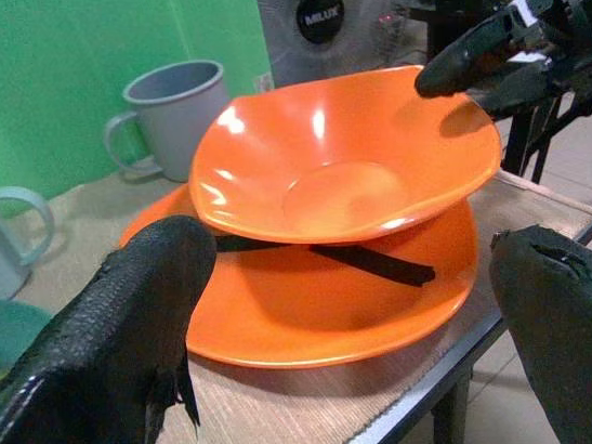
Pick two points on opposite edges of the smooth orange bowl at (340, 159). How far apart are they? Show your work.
Actual size ≈ 18.0 cm
Edge pixels: (189, 187), (497, 131)
Size in the image = √((497 - 189)² + (187 - 131)²) = 313 px
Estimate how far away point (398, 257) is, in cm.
25.8
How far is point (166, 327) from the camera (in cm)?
7.6
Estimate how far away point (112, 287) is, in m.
0.07
